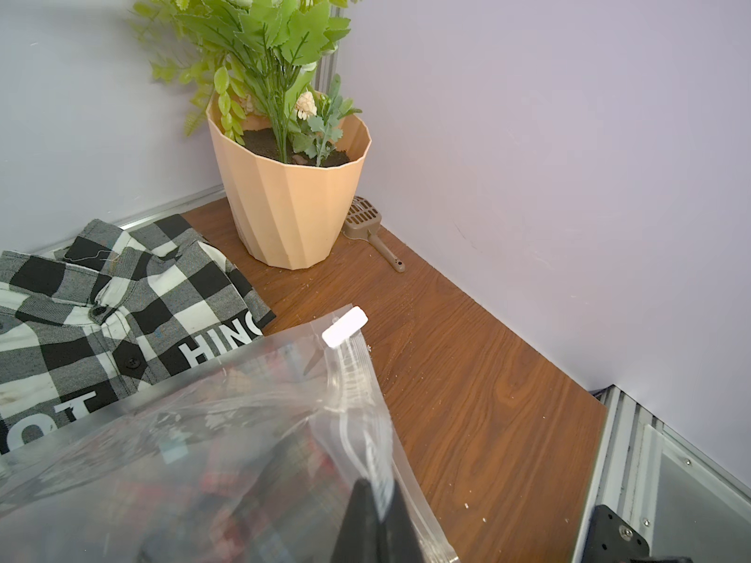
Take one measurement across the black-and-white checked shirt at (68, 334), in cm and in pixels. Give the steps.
Physical span ≈ 18.1 cm
Edges: (30, 254), (103, 406)
Span in the image = √((103 - 30)² + (406 - 254)²) = 169 px
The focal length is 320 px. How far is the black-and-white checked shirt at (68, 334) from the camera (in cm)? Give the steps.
Depth = focal length · physical span / span in the image = 320 · 18.1 / 169 = 34.3 cm
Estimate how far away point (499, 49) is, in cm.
39.3
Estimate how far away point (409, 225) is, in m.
0.61
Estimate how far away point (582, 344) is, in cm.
51.9
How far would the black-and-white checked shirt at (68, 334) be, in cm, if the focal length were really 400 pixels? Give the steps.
Depth = focal length · physical span / span in the image = 400 · 18.1 / 169 = 42.8 cm
